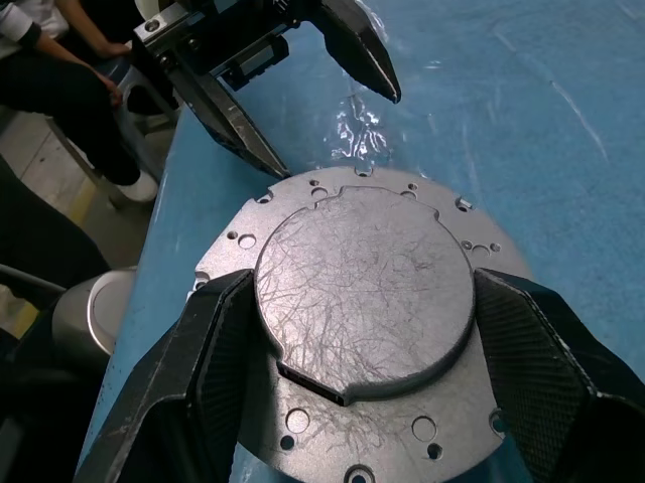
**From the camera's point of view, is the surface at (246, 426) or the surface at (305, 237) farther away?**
surface at (305, 237)

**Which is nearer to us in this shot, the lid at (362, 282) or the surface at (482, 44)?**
lid at (362, 282)

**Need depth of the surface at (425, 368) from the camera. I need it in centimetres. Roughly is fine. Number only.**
8

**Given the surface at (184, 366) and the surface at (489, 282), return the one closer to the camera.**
surface at (184, 366)

